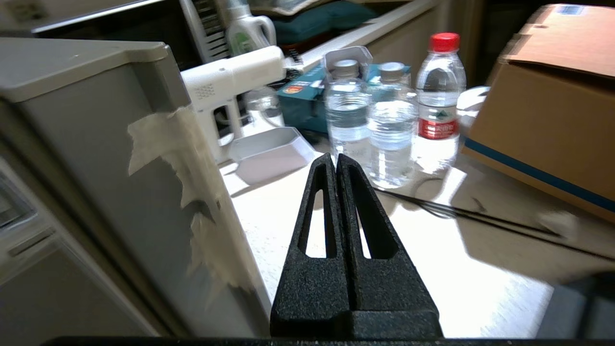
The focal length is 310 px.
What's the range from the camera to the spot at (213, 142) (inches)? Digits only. 25.0
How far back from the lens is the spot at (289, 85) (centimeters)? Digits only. 72.0
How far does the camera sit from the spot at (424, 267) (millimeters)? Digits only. 371
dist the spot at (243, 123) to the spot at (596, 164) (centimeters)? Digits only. 59.1
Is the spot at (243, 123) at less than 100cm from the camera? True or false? true
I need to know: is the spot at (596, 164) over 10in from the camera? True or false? true
